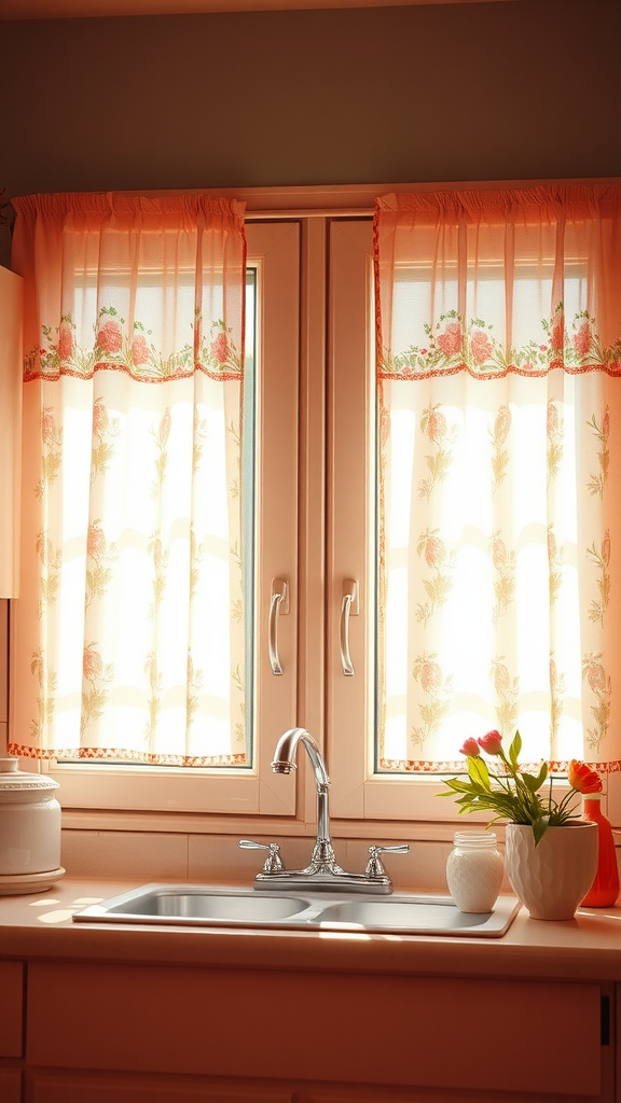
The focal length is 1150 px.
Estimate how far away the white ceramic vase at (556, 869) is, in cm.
197.2
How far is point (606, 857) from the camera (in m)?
2.148
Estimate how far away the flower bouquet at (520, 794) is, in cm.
207.6
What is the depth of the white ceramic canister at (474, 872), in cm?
205.7
